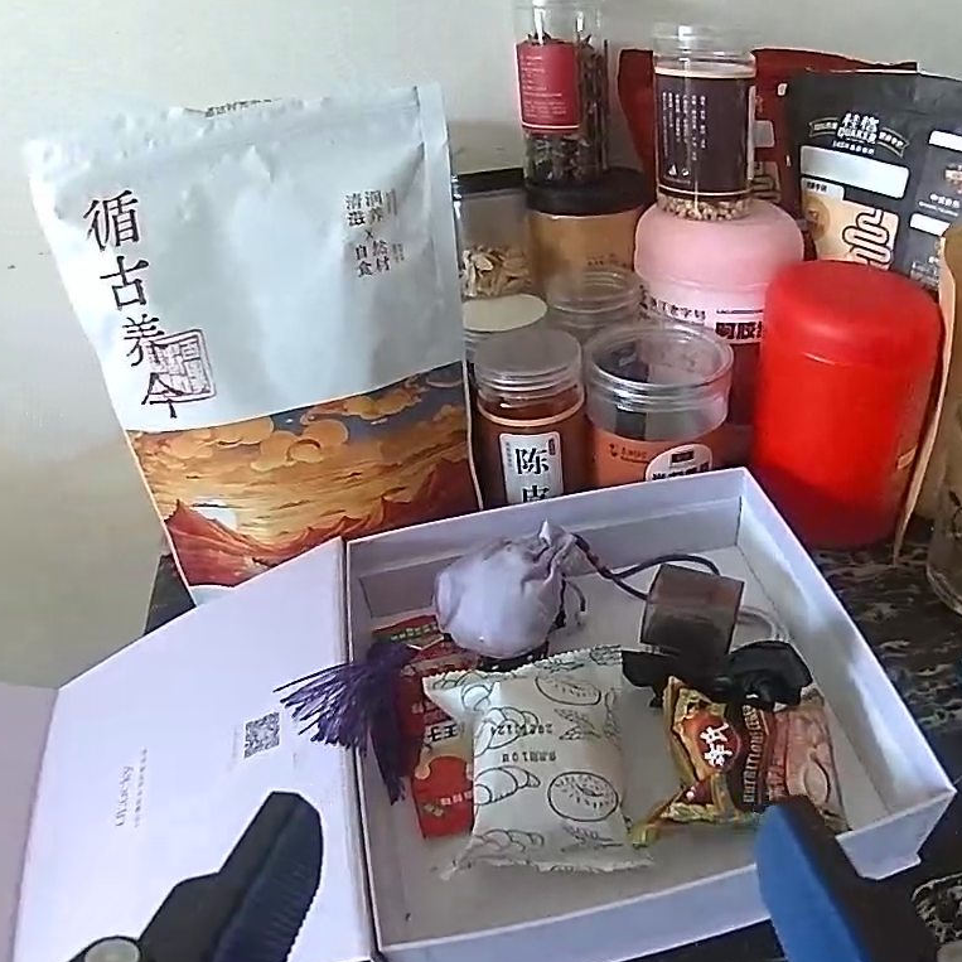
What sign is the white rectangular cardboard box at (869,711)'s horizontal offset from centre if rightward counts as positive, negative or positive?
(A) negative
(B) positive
(B) positive
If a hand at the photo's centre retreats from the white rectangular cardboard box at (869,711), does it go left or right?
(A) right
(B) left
(B) left
